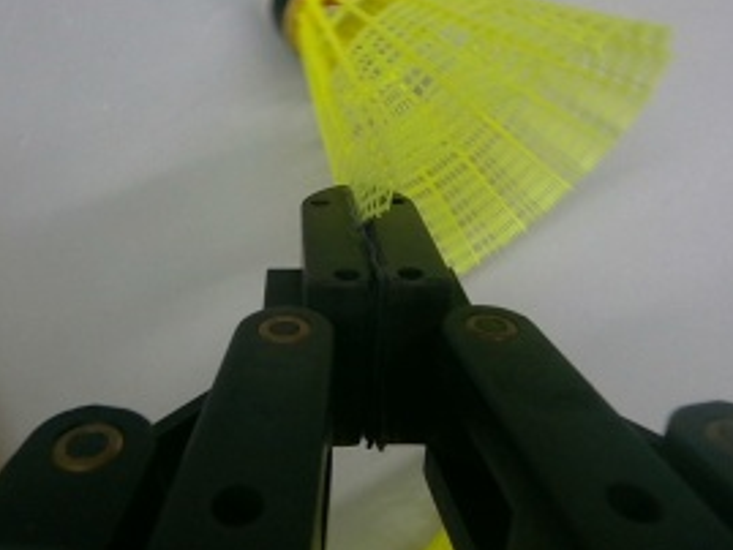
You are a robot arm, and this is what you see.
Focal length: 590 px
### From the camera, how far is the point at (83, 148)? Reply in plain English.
The depth at the point at (83, 148) is 14 cm.

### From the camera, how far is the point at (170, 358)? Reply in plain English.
The camera sees the point at (170, 358) at a depth of 15 cm.

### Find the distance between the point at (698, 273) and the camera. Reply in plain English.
As far as I can tell, the point at (698, 273) is 16 cm from the camera.

